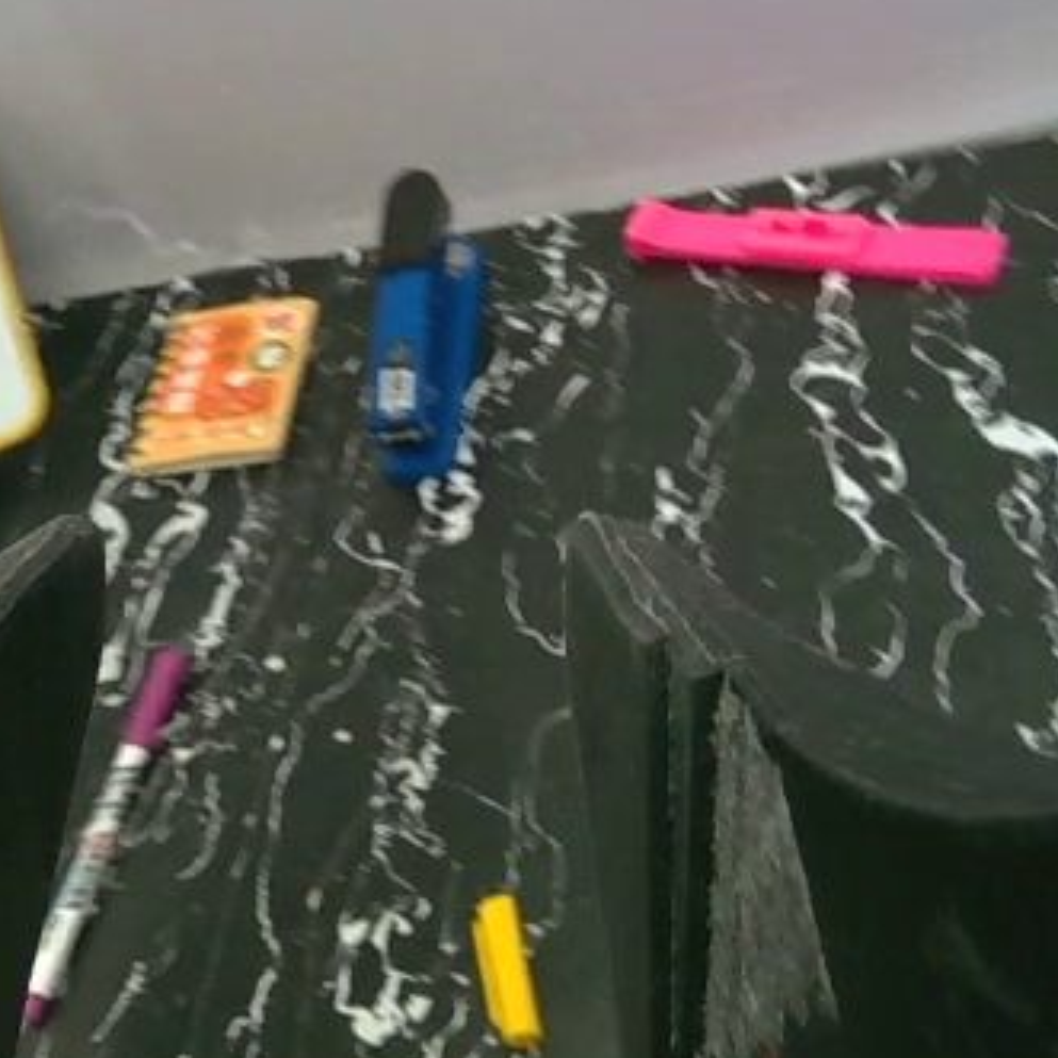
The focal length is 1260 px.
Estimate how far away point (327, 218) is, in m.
0.691
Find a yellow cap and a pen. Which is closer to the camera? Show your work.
Yellow cap: at (503, 944), depth ≈ 37.8 cm
Pen: at (155, 704), depth ≈ 49.1 cm
Compare the depths: 37.8 < 49.1
Answer: yellow cap
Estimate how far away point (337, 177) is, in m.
0.674
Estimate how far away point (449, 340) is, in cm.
56.8
